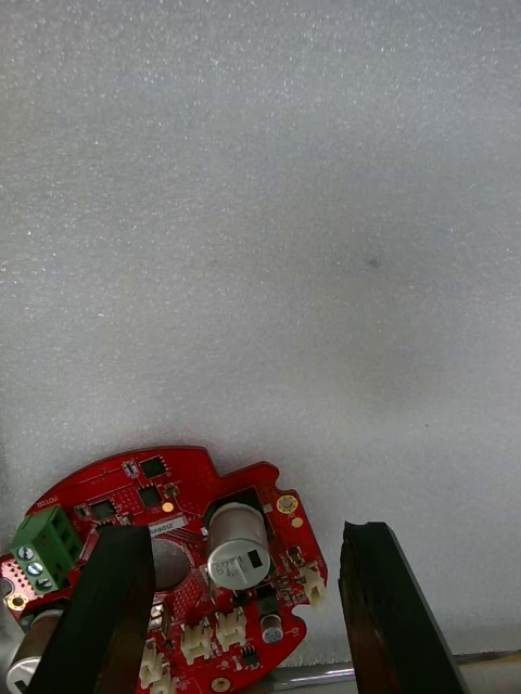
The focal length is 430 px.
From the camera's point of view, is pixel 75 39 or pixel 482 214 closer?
pixel 75 39

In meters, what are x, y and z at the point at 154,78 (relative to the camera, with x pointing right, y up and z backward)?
(-0.020, 0.055, -0.090)

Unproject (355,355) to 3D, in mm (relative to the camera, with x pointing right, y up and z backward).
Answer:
(29, -5, -119)

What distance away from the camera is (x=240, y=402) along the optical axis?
0.119 meters

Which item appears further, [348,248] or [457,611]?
[457,611]

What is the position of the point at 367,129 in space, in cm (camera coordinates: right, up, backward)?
(2.8, 4.9, -10.0)

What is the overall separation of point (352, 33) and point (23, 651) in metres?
0.174

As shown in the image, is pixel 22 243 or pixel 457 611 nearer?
pixel 22 243

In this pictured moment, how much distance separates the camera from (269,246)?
10.6 cm

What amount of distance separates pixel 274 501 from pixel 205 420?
3.1 centimetres

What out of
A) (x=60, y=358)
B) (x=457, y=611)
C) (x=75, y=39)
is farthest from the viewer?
(x=457, y=611)

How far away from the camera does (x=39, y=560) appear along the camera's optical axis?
0.343ft

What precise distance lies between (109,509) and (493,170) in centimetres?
13.7

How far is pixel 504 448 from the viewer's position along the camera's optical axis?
0.456 feet

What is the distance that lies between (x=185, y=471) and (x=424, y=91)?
0.114 meters

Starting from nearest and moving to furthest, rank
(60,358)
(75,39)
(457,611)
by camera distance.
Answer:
(75,39) → (60,358) → (457,611)

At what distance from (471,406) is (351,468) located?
0.138 feet

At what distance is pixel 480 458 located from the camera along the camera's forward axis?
0.139m

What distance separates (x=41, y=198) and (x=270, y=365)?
6.8cm

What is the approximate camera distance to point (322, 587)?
0.128 metres

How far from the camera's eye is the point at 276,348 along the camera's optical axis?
11.5cm

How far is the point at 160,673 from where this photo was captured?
0.127 m

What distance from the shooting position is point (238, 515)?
115 millimetres
